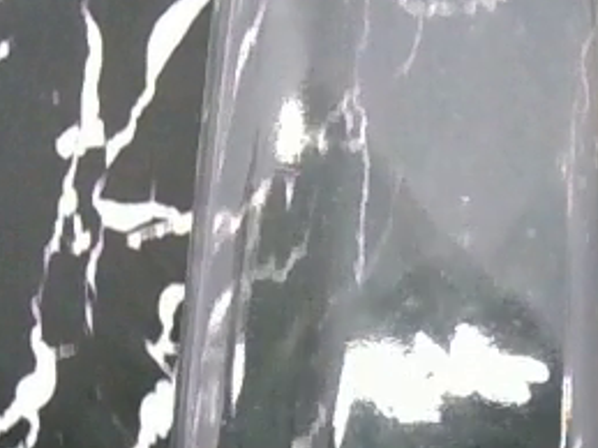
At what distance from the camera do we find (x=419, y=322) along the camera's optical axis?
0.109 m

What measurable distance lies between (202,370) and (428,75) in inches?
1.69

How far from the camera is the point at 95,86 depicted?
0.808 feet

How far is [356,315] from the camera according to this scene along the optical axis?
0.111m

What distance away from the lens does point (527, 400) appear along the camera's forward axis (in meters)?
0.106

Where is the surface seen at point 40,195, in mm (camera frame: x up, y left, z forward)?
(6, 59, 254)

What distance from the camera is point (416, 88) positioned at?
116 millimetres

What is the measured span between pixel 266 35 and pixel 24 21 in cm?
14.5

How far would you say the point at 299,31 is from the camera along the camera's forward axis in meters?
0.122

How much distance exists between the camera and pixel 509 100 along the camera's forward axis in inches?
4.51

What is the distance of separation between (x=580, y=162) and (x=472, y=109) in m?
0.014

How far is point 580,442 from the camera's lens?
0.106 metres

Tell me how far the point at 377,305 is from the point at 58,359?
6.27 inches

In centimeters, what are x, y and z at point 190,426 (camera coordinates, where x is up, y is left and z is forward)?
(-2.4, 1.2, 11.9)

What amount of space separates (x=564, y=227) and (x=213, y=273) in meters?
0.041

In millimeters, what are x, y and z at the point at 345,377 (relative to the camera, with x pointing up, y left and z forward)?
(-17, -5, 110)

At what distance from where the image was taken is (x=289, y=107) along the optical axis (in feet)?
0.392
